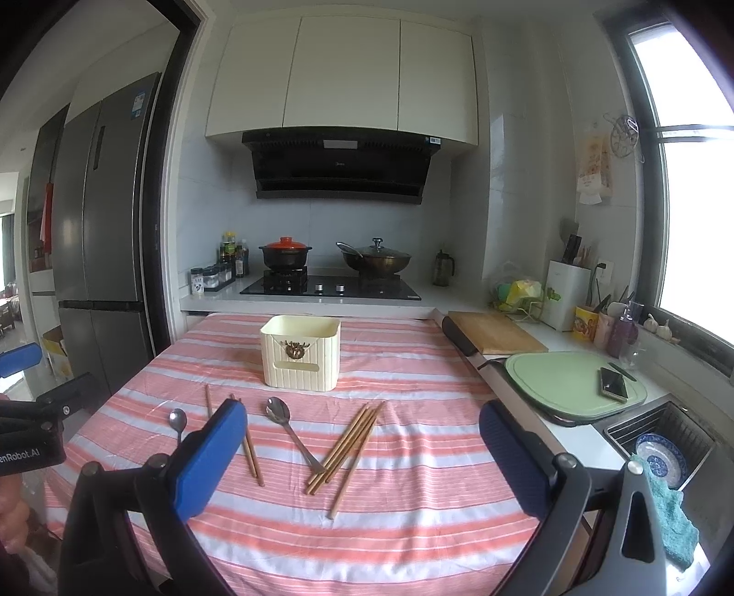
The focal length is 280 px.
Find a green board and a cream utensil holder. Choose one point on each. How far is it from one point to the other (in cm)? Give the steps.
Green board: pixel (562, 381), depth ≈ 48.9 cm
Cream utensil holder: pixel (299, 348), depth ≈ 54.4 cm
Gap in the image plane ≈ 56.4 cm
Depth gap = 54.4 - 48.9 = 5.5 cm
Distance = √(gap in the image plane² + depth gap²) = √(56.4² + 5.5²) = 56.7 cm
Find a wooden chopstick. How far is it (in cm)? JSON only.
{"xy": [345, 482], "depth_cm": 35.1}
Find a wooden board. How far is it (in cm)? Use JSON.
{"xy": [493, 333], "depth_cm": 73.7}
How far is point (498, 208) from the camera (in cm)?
101.7
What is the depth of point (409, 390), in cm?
59.4
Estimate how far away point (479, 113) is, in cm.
96.6
